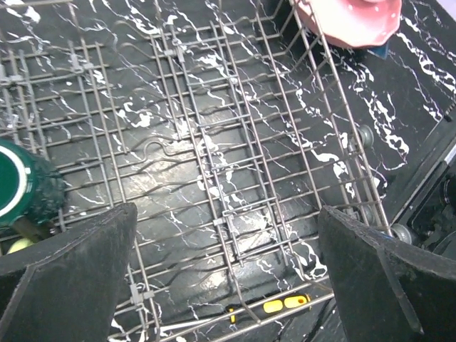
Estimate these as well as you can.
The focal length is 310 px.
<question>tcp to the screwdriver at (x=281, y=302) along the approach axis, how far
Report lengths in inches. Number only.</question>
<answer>1.4</answer>
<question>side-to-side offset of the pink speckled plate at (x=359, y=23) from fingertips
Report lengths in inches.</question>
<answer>right by 7.5</answer>
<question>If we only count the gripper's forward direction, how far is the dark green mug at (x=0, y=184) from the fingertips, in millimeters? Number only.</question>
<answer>80</answer>
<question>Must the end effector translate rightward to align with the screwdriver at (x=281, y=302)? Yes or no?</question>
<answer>yes</answer>
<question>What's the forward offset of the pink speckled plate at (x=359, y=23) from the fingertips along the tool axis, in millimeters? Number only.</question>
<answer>371</answer>
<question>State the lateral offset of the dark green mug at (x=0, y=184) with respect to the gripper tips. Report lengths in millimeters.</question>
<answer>left by 198</answer>
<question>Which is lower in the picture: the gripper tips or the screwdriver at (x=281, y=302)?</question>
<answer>the screwdriver at (x=281, y=302)</answer>
